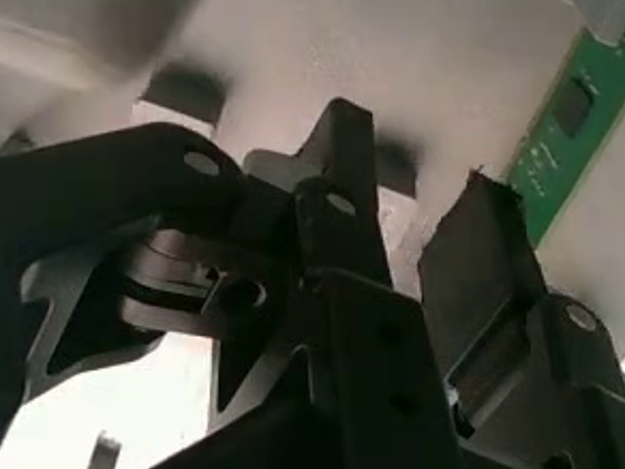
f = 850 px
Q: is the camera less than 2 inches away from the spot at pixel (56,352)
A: no
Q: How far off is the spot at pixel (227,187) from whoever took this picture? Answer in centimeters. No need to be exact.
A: Estimated at 11 centimeters.
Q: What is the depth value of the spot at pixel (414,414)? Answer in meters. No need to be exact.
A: Close to 0.08 meters.
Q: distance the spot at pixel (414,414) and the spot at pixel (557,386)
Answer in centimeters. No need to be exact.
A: Around 3 centimeters, point to point.
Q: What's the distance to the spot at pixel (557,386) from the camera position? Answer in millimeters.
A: The spot at pixel (557,386) sits about 106 millimeters away.
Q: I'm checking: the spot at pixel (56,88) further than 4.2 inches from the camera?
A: yes
